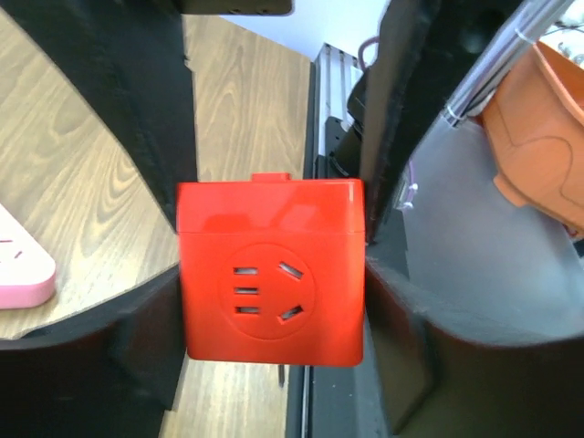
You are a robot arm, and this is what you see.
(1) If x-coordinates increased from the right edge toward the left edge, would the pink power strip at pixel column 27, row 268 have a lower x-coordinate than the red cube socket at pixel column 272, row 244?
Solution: no
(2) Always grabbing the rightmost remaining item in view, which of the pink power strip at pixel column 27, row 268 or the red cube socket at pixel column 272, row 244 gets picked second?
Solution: the pink power strip
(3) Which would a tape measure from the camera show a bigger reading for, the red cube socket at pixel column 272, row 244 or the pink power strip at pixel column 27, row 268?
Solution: the pink power strip
